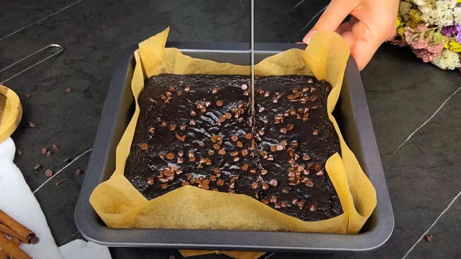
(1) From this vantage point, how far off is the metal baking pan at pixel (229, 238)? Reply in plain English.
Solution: In this image, the depth of the metal baking pan at pixel (229, 238) is roughly 48.4 centimeters.
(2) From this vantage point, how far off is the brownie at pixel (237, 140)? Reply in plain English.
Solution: In this image, the depth of the brownie at pixel (237, 140) is roughly 57.4 centimeters.
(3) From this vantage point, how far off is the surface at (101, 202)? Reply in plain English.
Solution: In this image, the depth of the surface at (101, 202) is roughly 50.0 centimeters.
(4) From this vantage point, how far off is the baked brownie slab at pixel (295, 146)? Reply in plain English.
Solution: In this image, the depth of the baked brownie slab at pixel (295, 146) is roughly 56.6 centimeters.
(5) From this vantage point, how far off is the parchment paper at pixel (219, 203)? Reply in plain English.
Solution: In this image, the depth of the parchment paper at pixel (219, 203) is roughly 50.2 centimeters.
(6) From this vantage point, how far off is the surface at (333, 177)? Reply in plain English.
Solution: In this image, the depth of the surface at (333, 177) is roughly 52.9 centimeters.
